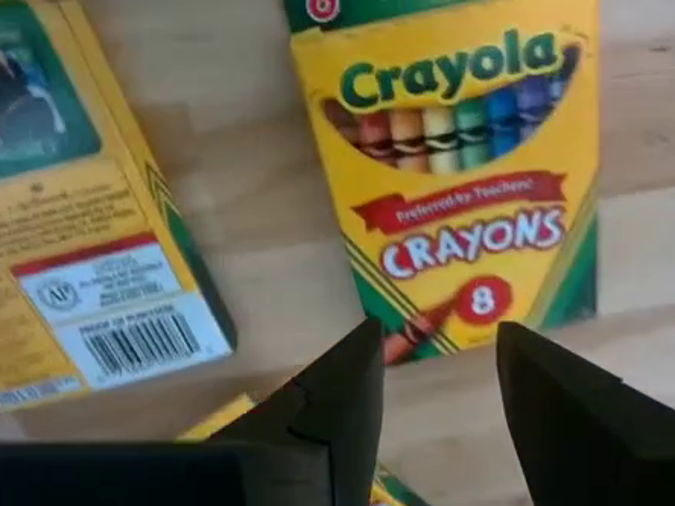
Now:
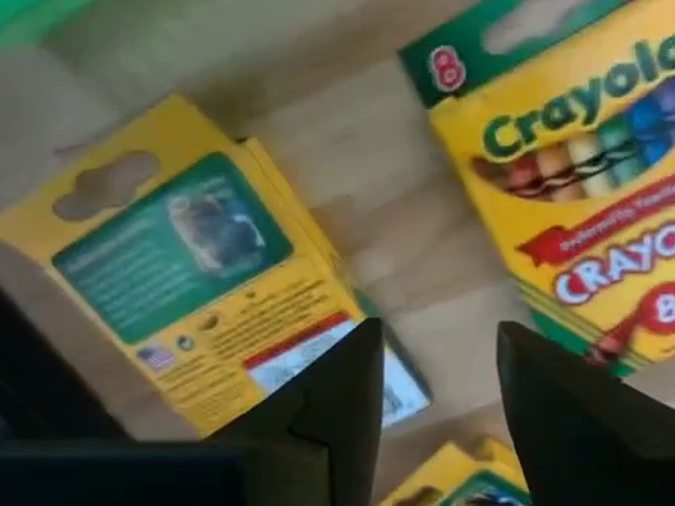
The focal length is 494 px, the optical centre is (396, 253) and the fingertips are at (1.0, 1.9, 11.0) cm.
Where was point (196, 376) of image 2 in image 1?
out of view
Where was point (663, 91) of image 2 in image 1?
[522, 87]
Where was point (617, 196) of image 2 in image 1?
[460, 180]
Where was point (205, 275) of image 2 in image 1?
out of view
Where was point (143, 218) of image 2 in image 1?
out of view
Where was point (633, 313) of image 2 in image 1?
[450, 299]
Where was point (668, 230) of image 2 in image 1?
[498, 224]
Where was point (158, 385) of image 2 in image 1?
out of view
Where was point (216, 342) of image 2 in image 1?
out of view
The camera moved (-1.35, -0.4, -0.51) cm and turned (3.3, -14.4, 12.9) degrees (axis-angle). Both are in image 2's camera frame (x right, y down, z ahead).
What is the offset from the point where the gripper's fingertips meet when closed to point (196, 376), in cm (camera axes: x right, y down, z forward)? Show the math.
Same point in image 1: out of view, so can't triangulate
Depth by eye ≈ 14.5 cm
Right of the camera = (x - centre x) · depth / focal length = (196 - 396) · 14.5 / 494 = -5.9 cm
Down from the camera = (y - centre y) · depth / focal length = (376 - 253) · 14.5 / 494 = 3.6 cm
From the fingertips = (right, down, depth) - fingertips = (-5.9, 3.6, 14.5) - (1.0, 1.9, 11.0) = (-6.9, 1.7, 3.5) cm
If I closed now, would that point be between the fingertips? no
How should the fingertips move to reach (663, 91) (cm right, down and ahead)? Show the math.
Same point in image 1: (522, 87)
Lens distortion: small
Corrected for the turn = (522, 87) rotated by (-3.3, 14.4, -12.9) degrees = (619, 64)
Disparity in x = 619 - 663 = -44 px
Pixels from centre = 619 - 396 = 223 px
Depth = (focal length · move right - pixels from centre · move ahead) / disparity = (494 · (-1.35) - 223 · (-0.51)) / (-44) = (-666.9 - (-113.73)) / (-44) = -553.17 / (-44) = 12.6 cm
Right of the camera = (x - centre x) · depth / focal length = (663 - 396) · 12.6 / 494 = 6.8 cm
Down from the camera = (y - centre y) · depth / focal length = (91 - 253) · 12.6 / 494 = -4.1 cm
From the fingertips = (right, down, depth) - fingertips = (6.8, -4.1, 12.6) - (1.0, 1.9, 11.0) = (5.8, -6.0, 1.6) cm
If I closed now, would that point be between the fingertips? no
